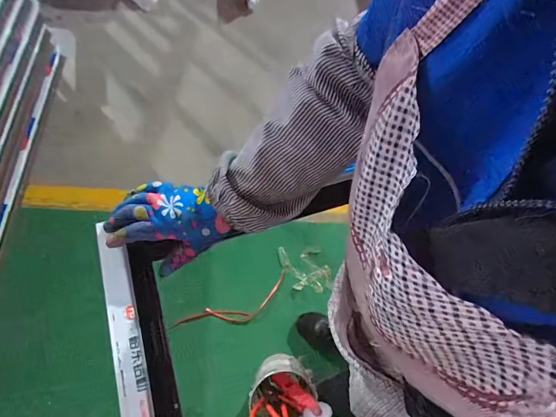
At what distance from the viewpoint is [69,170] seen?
138.3 centimetres

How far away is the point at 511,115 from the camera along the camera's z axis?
0.610 ft

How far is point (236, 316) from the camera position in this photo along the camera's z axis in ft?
4.003

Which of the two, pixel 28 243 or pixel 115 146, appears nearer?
pixel 28 243

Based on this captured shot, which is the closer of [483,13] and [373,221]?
[483,13]

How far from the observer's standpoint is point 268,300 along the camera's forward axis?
4.112 ft

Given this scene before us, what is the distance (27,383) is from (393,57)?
1.500m

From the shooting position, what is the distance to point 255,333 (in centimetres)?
120.5

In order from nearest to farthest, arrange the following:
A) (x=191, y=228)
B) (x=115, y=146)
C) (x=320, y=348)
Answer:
(x=191, y=228) < (x=320, y=348) < (x=115, y=146)

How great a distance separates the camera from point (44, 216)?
4.153 ft

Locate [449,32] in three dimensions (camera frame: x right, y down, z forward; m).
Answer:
(0.094, -0.096, 0.196)

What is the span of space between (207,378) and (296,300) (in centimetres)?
38.0

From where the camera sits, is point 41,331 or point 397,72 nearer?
point 397,72

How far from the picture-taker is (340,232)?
51.79 inches

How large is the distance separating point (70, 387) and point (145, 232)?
3.956ft

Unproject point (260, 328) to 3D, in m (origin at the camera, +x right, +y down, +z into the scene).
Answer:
(-0.058, 0.406, 1.211)

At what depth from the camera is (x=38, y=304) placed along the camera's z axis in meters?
1.235

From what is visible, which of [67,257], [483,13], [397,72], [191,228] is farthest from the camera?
[67,257]

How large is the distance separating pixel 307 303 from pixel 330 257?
0.182 meters

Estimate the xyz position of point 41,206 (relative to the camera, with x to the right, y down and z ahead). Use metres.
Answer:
(-0.846, -0.007, 1.276)

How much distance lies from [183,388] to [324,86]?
1.063m

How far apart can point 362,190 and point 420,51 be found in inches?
3.75

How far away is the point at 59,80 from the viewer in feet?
4.556
